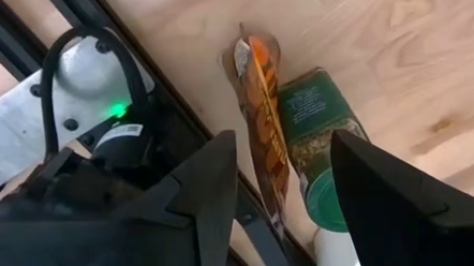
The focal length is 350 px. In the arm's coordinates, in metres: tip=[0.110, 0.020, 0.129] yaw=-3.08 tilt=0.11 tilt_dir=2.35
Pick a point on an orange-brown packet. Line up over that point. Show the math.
Orange-brown packet: at (263, 124)
Where the gripper would land: (264, 85)
Offset right in the picture ≈ -0.001 m
Offset up in the picture ≈ -0.016 m
Picture right, in the arm's axes = (cos(yaw), sin(yaw)) = (cos(-3.08), sin(-3.08)) = (-0.998, -0.062)
Picture up, in the arm's axes = (-sin(yaw), cos(yaw)) = (0.062, -0.998)
Move = offset right · picture right + offset up · picture up = -0.001 · (-0.998, -0.062) + (-0.016) · (0.062, -0.998) = (0.000, 0.016) m
Goal = tip + move = (0.110, 0.020) + (0.000, 0.016) = (0.110, 0.036) m
Length of the move = √(0.000² + 0.016²) = 0.016 m
Already lined up (within 0.02 m)? 0.016 < 0.02, so yes
